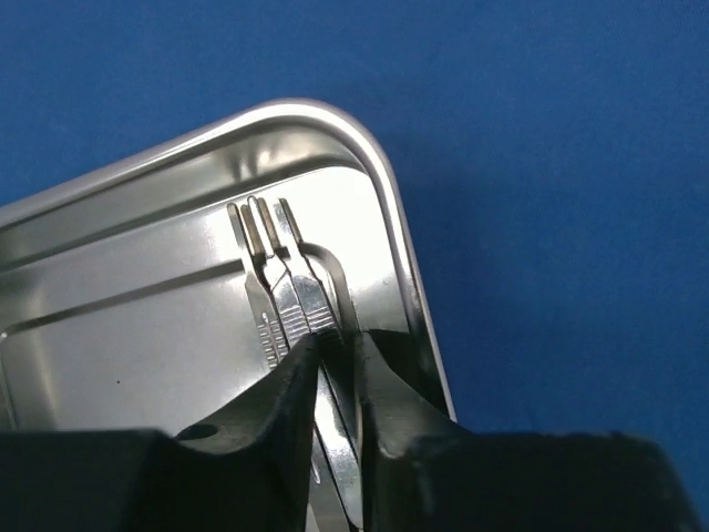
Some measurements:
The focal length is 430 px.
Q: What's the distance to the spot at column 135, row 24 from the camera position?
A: Approx. 162 millimeters
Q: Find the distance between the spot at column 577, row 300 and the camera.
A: Approx. 127 millimeters
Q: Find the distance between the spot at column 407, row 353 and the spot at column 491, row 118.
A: Approx. 76 millimeters
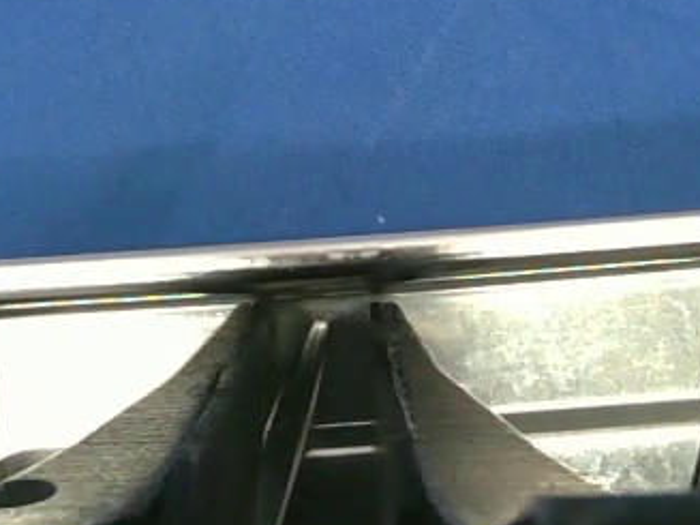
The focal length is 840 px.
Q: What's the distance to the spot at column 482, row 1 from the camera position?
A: Approx. 153 millimeters
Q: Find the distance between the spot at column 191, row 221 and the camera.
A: Approx. 153 millimeters
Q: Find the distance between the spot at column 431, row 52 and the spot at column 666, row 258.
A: Approx. 56 millimeters
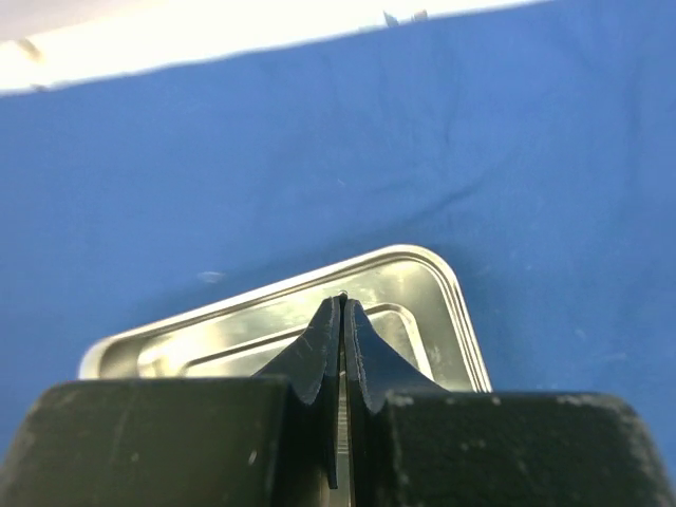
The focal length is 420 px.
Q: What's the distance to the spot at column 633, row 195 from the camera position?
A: Approx. 228 millimeters
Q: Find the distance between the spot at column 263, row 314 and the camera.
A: Approx. 277 millimeters
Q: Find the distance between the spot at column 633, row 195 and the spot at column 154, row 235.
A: Approx. 303 millimeters
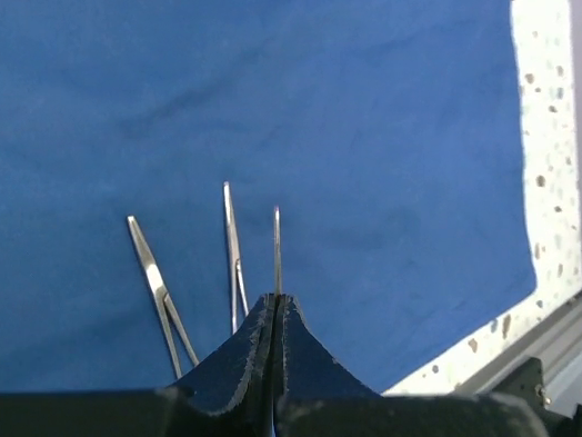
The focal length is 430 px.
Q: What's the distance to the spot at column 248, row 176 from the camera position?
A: Approx. 247 millimeters
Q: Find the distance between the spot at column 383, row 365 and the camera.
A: Approx. 320 millimeters
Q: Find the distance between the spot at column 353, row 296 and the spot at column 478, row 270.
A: Approx. 161 millimeters
